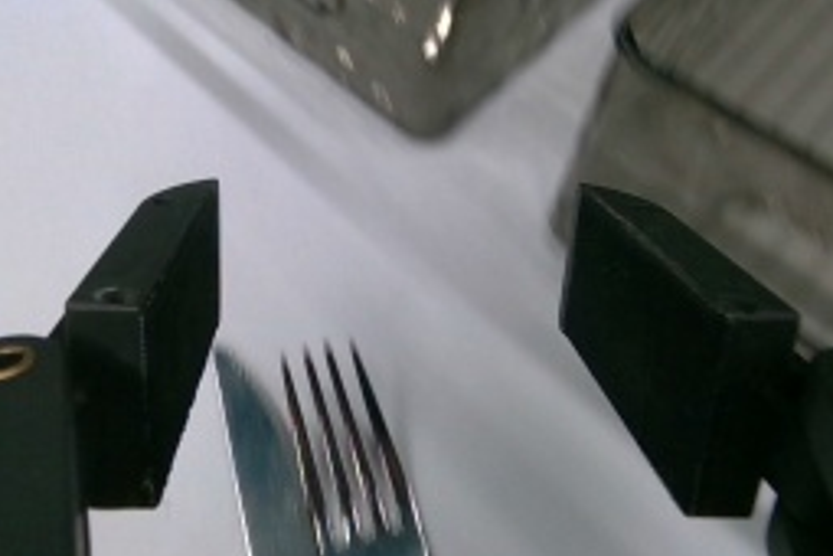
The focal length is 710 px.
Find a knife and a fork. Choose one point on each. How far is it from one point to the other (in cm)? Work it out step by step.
Knife: at (279, 482), depth ≈ 16.5 cm
Fork: at (364, 515), depth ≈ 16.0 cm
Gap in the image plane ≈ 2.0 cm
Depth gap = 16.5 - 16.0 = 0.5 cm
Distance = √(gap in the image plane² + depth gap²) = √(2.0² + 0.5²) = 2.1 cm
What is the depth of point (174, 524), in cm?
16.3
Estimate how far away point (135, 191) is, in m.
0.211
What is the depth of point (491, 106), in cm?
21.7
